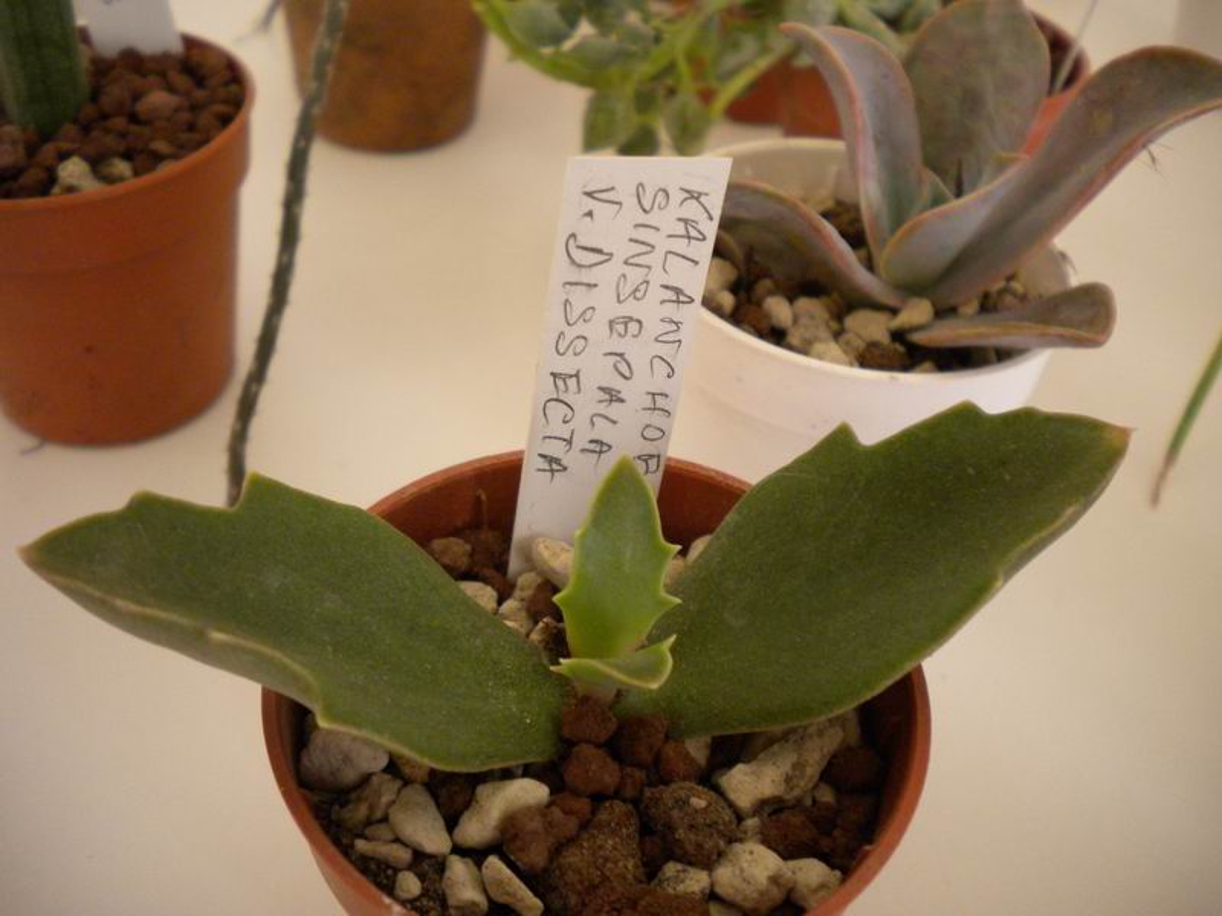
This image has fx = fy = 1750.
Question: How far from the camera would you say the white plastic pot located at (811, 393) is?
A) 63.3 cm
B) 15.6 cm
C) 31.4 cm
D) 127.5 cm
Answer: C

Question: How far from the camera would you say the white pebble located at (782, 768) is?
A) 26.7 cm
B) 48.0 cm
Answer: A

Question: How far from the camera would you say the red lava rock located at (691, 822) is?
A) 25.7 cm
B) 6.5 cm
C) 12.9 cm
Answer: A

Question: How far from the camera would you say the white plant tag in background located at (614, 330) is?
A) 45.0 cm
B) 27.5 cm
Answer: B

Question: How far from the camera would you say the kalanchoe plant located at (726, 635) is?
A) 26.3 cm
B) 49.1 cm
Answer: A

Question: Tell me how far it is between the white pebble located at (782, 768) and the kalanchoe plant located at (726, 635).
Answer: 2.3 cm.

